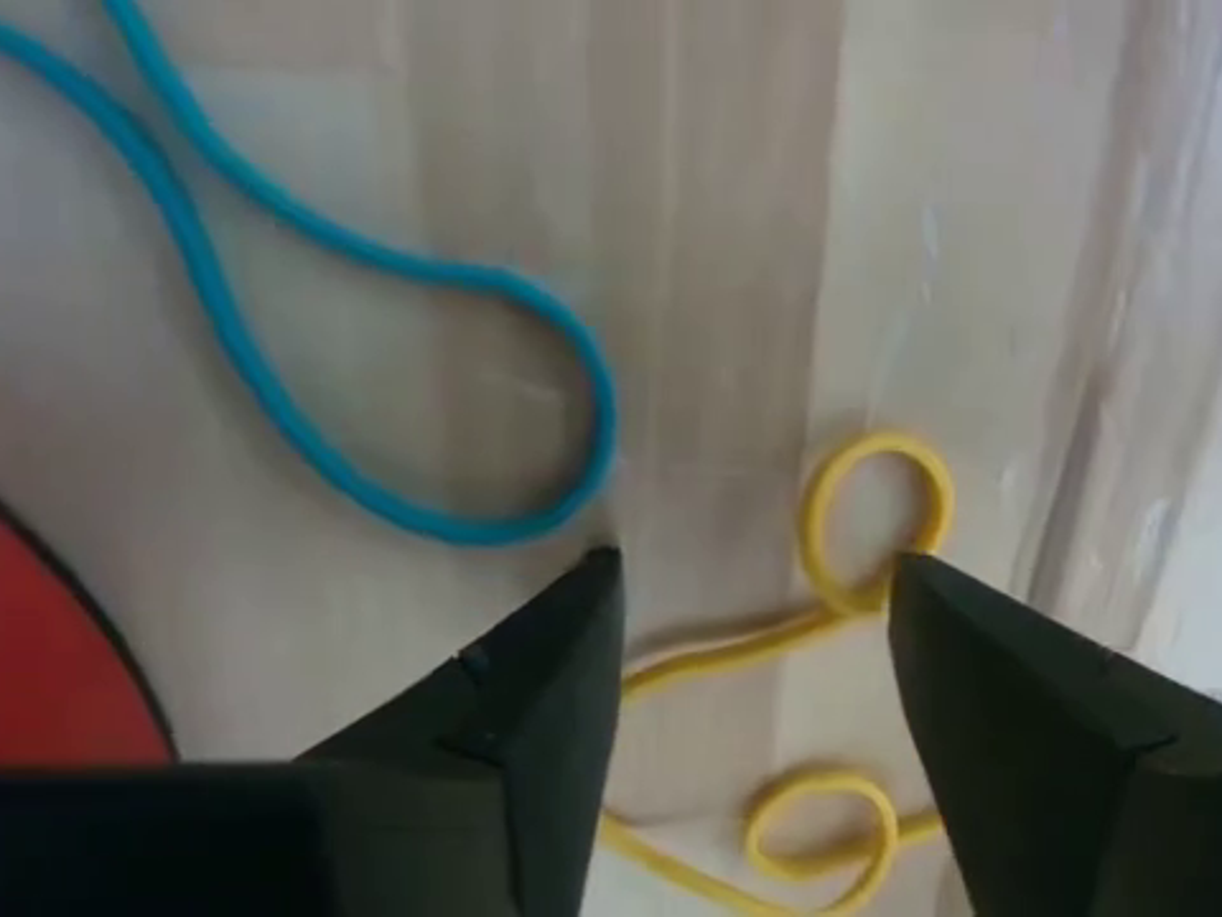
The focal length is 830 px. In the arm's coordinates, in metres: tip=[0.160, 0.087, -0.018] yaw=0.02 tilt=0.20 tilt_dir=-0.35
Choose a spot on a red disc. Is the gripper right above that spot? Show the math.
Red disc: at (16, 691)
Where the gripper would land: (773, 598)
Gap right in the picture ≈ -0.088 m
Gap up in the picture ≈ 0.002 m
Picture right, in the arm's axes = (cos(yaw), sin(yaw)) = (cos(0.02), sin(0.02)) = (1.000, 0.020)
Picture up, in the arm's axes = (-sin(yaw), cos(yaw)) = (-0.020, 1.000)
Move = gap right * picture right + gap up * picture up = -0.088 * (1.000, 0.020) + 0.002 * (-0.020, 1.000) = (-0.088, 0.000) m
Goal = tip + move = (0.160, 0.087) + (-0.088, 0.000) = (0.072, 0.087) m
Length of the move = sqrt((-0.088)^2 + 0.000^2) = 0.088 m
Lined up (within 0.02 m)? 0.088 >= 0.02, so no
